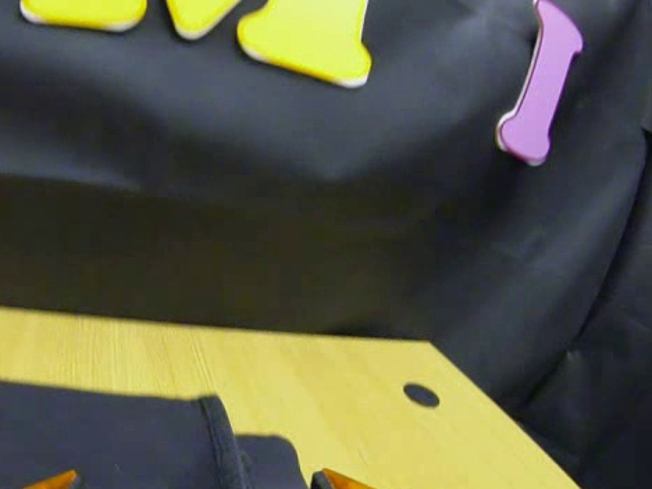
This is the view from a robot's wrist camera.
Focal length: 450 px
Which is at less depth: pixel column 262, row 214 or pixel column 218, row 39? Pixel column 218, row 39 sits closer.
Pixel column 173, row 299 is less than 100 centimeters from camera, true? Yes.
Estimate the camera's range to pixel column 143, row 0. 34.6 centimeters, roughly.
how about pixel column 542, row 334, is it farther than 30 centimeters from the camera Yes.
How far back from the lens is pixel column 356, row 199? 49.3 centimeters.
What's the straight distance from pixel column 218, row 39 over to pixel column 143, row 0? About 8.7 centimeters apart.
